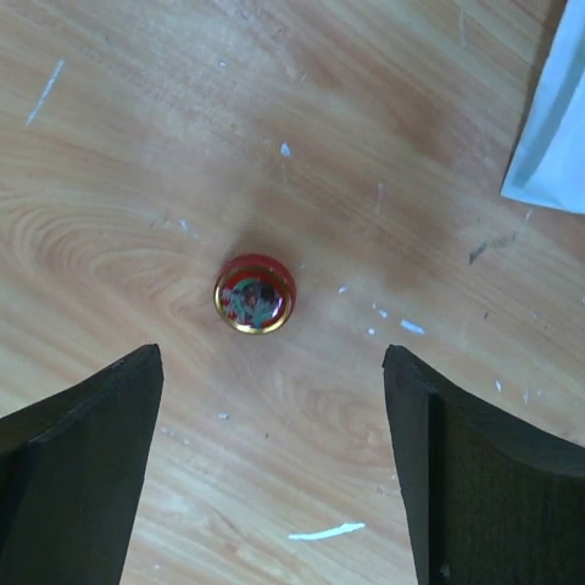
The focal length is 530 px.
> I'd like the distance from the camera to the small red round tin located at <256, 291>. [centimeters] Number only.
16.3
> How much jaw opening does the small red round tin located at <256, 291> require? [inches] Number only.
1.0
